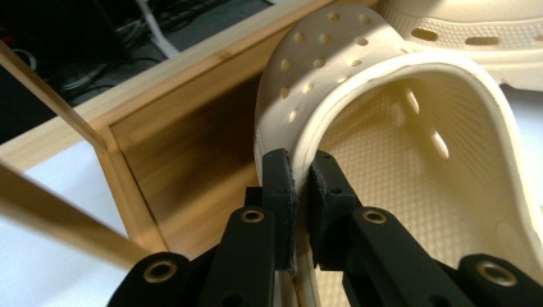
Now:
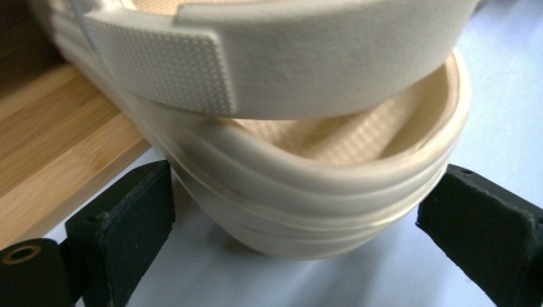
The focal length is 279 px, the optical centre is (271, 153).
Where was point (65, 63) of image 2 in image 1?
[251, 163]
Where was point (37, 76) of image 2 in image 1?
[235, 171]
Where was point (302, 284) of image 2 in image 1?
out of view
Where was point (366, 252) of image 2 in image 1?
out of view
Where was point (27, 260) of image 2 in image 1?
on the gripper
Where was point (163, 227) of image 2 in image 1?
on the gripper
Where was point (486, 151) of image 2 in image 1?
out of view
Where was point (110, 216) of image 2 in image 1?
on the gripper
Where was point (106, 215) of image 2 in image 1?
on the gripper
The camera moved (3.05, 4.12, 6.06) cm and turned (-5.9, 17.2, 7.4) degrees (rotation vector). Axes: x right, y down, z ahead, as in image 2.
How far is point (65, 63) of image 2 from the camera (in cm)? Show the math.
In image 1: (251, 163)
Lens distortion: small
Corrected for the turn = (251, 163) rotated by (5.9, -17.2, -7.4) degrees = (162, 142)
Shift in x = 162 - 65 = 97 px
Pixels from centre = 162 - 271 = -109 px
Depth = (focal length · move right - pixels from centre · move ahead) / shift = (279 · 3.05 - (-109) · 6.06) / 97 = (850.95 - (-660.54)) / 97 = 1511.49 / 97 = 15.6 cm
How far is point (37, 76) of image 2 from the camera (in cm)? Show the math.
In image 1: (235, 171)
Lens distortion: small
Corrected for the turn = (235, 171) rotated by (5.9, -17.2, -7.4) degrees = (145, 153)
Shift in x = 145 - 37 = 108 px
Pixels from centre = 145 - 271 = -126 px
Depth = (focal length · move right - pixels from centre · move ahead) / shift = (279 · 3.05 - (-126) · 6.06) / 108 = (850.95 - (-763.56)) / 108 = 1614.51 / 108 = 14.9 cm
